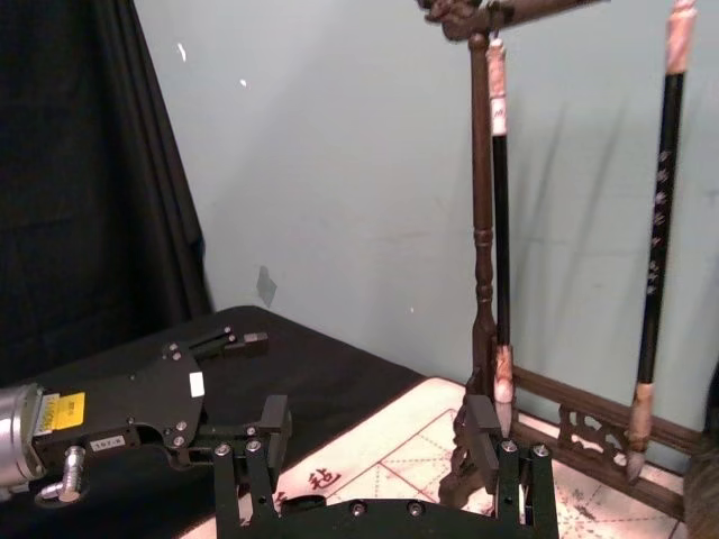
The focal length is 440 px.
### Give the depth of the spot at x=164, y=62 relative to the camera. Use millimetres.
around 784 mm

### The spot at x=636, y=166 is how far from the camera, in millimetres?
around 307 mm

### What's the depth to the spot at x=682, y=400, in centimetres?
around 32.4 cm

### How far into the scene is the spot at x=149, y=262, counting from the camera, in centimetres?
around 85.2 cm

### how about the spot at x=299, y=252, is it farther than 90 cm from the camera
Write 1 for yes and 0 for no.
0

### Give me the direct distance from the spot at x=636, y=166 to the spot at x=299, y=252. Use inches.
around 17.4 in

